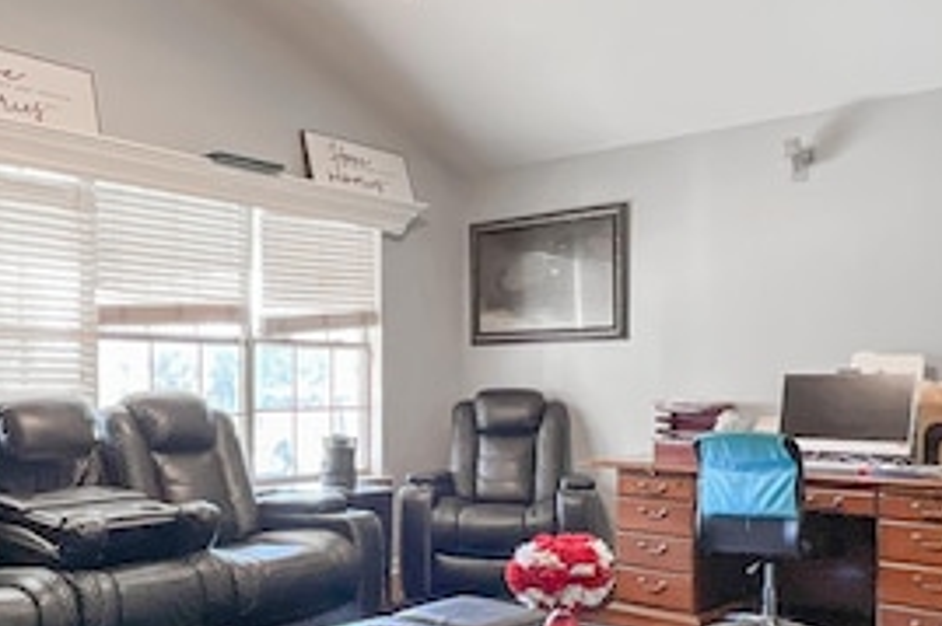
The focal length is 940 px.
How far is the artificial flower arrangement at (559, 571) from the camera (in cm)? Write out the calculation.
Opposite edges: (504, 571), (615, 571)
Real size ≈ 28.4 cm
Size in the image = 615 - 504 = 111 px
Depth = focal length * real size / size in the image = 940 * 28.4 / 111 = 240.5 cm
